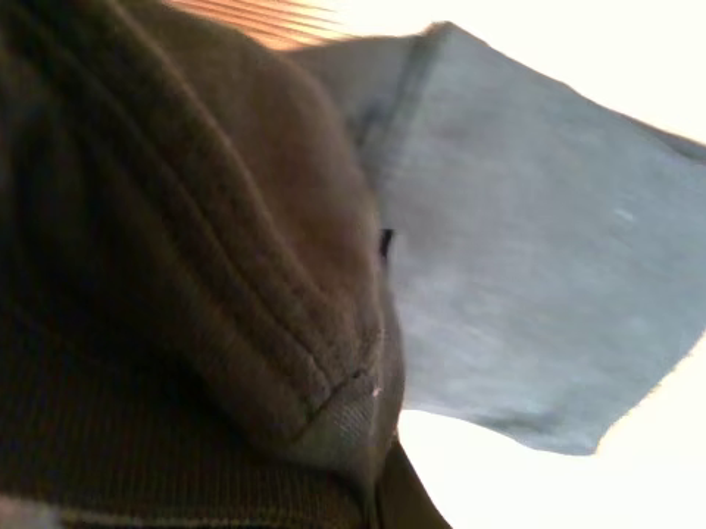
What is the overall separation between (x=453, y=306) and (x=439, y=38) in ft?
0.343

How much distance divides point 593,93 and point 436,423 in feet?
0.614

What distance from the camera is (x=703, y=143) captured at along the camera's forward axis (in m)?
0.195

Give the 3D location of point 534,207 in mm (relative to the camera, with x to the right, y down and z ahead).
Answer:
(73, -23, 194)

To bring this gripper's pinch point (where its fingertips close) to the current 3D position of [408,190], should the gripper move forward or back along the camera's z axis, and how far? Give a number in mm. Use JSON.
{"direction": "forward", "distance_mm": 86}

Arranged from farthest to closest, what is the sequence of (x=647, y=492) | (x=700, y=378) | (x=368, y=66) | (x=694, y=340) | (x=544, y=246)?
1. (x=647, y=492)
2. (x=700, y=378)
3. (x=694, y=340)
4. (x=544, y=246)
5. (x=368, y=66)

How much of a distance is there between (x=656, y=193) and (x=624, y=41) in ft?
0.202

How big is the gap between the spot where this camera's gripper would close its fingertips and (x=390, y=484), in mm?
32

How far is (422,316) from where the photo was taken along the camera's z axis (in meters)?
0.203

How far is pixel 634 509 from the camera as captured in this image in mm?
315

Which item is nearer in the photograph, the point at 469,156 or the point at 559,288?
the point at 469,156

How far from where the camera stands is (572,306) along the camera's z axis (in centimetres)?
21.0

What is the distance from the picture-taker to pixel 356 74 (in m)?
0.171

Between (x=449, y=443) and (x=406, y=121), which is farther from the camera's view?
(x=449, y=443)

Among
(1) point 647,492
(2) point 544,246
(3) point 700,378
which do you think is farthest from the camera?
(1) point 647,492

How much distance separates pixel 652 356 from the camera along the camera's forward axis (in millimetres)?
229

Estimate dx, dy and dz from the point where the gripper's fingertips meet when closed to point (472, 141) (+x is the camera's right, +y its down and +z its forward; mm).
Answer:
(46, -80, 83)

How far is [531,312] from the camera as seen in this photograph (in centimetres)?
20.9

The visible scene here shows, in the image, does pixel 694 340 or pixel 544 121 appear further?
pixel 694 340

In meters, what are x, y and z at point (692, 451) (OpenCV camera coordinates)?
(0.207, 0.114, 0.288)

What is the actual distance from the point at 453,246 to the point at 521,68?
0.071 m

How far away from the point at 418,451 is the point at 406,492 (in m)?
0.239

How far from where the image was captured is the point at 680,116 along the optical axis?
0.635 feet

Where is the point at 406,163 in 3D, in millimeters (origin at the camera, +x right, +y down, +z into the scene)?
(20, -37, 177)

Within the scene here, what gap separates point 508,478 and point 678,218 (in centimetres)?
18.6

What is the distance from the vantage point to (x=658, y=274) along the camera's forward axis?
21.0 centimetres

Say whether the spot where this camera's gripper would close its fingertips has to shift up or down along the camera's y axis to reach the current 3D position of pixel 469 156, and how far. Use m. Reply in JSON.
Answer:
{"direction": "up", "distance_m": 0.075}
